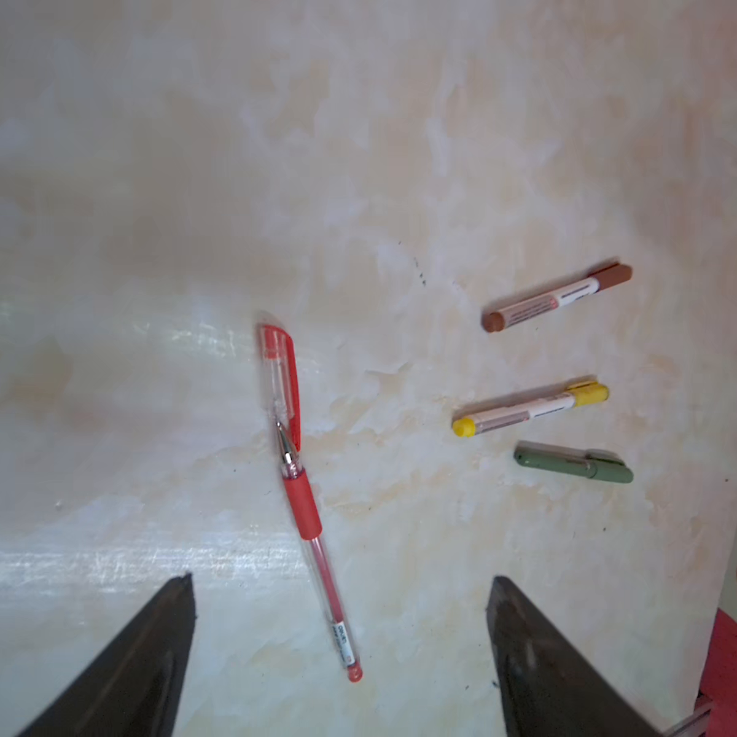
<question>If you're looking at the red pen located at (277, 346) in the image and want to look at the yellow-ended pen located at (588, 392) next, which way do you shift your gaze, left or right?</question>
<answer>right</answer>
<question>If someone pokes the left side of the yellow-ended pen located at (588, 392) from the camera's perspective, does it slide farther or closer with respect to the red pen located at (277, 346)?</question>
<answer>farther</answer>
